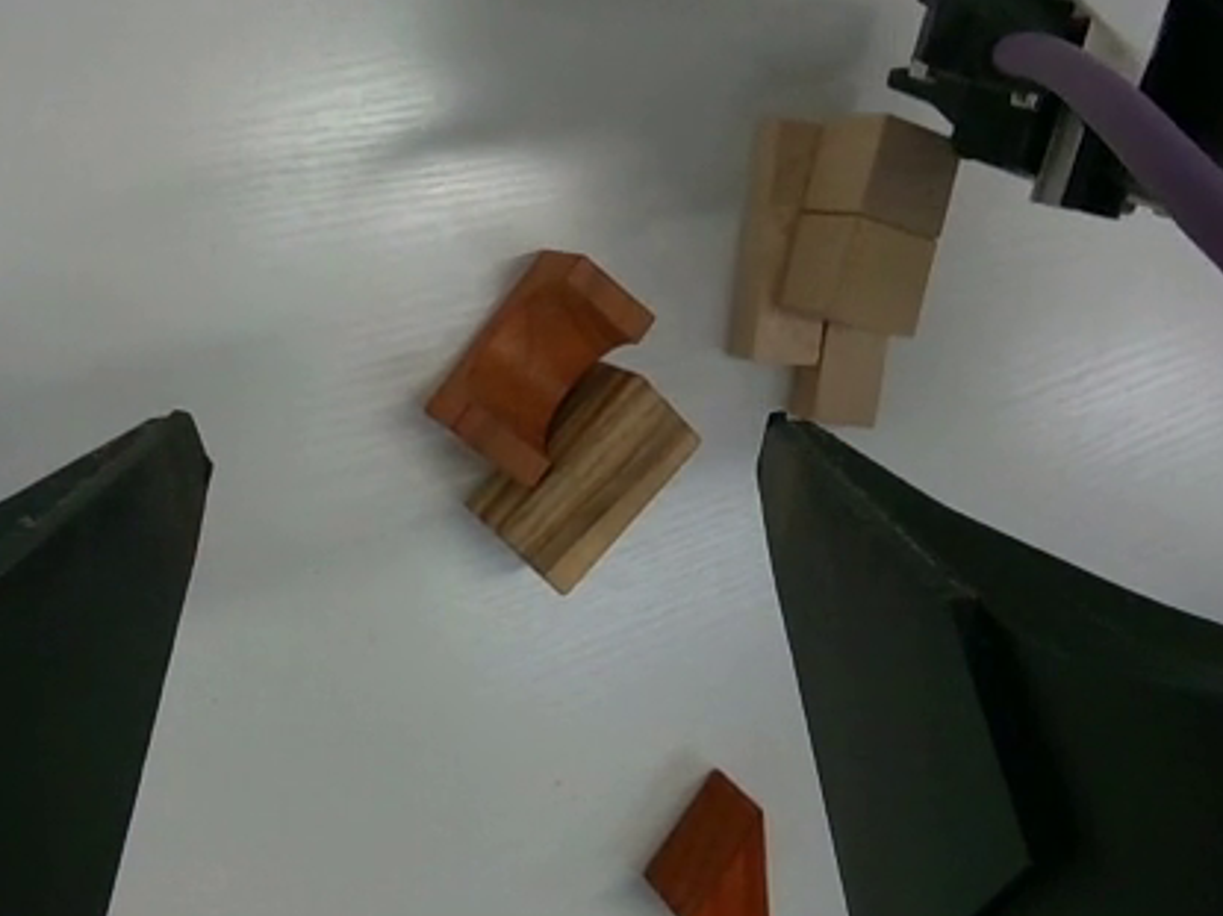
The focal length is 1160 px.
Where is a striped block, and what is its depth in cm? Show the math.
Pixel: (582, 472)
Edges: (514, 549), (660, 396)
Apparent size = √((660 − 514)² + (549 − 396)²) = 211 px
True size ≈ 5.9 cm
Depth = focal length × true size ÷ apparent size = 1160 × 5.9 ÷ 211 = 32.4 cm
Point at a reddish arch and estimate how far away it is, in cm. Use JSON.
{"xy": [531, 360], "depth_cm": 33.0}
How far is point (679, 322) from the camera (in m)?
0.356
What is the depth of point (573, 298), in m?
0.318
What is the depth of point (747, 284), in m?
0.358
